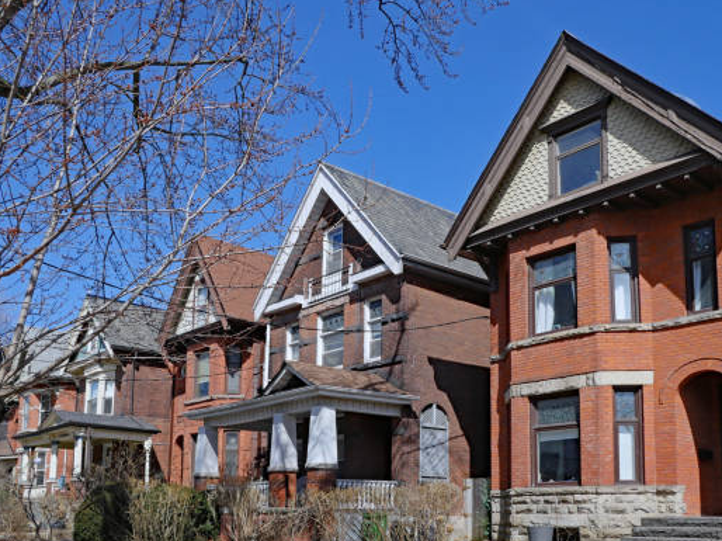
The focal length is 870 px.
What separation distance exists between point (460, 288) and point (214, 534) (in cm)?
954

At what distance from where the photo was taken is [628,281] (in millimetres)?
17069

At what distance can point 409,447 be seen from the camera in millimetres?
21824

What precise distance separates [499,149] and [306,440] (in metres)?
11.1

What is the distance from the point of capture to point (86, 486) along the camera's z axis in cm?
2483

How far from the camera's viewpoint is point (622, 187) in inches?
654

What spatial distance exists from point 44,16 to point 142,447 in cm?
2950

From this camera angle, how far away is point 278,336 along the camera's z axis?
90.2 ft

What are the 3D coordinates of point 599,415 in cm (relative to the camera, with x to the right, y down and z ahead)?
(449, 273, 1616)

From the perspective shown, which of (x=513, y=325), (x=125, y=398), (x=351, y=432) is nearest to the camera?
(x=513, y=325)

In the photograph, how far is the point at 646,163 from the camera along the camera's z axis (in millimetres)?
16677

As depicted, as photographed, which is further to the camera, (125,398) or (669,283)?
(125,398)

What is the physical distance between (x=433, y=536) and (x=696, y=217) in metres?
8.12

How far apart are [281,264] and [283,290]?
0.96 metres

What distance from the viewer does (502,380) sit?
19.4 metres

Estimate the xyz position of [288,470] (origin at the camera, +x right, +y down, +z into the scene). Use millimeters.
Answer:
(-1743, 4812, 20883)

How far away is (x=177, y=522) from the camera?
1588 centimetres

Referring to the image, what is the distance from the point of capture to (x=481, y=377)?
947 inches

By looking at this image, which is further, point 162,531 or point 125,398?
point 125,398

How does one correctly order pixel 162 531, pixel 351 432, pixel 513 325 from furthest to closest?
pixel 351 432 → pixel 513 325 → pixel 162 531

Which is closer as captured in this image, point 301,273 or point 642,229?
point 642,229

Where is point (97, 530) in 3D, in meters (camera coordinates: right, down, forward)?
(-5.72, 5.65, 18.92)

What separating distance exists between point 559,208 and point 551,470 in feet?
17.4
